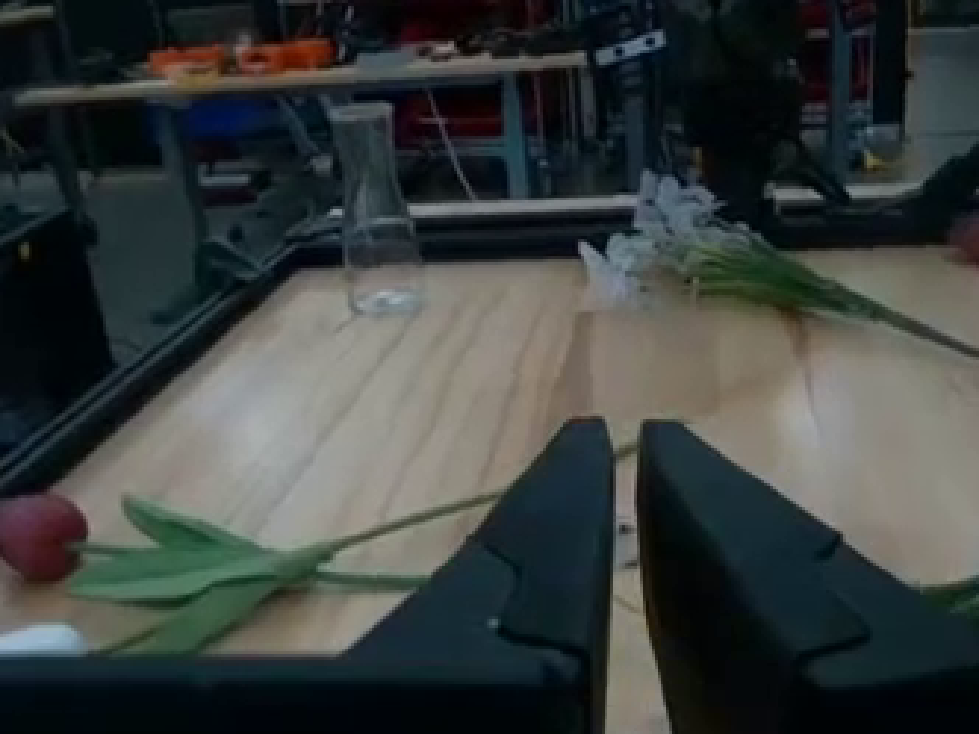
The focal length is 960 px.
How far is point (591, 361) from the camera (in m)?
0.580
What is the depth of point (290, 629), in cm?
36.8
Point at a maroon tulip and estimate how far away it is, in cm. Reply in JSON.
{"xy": [33, 526], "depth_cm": 40.9}
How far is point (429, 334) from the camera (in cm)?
64.4
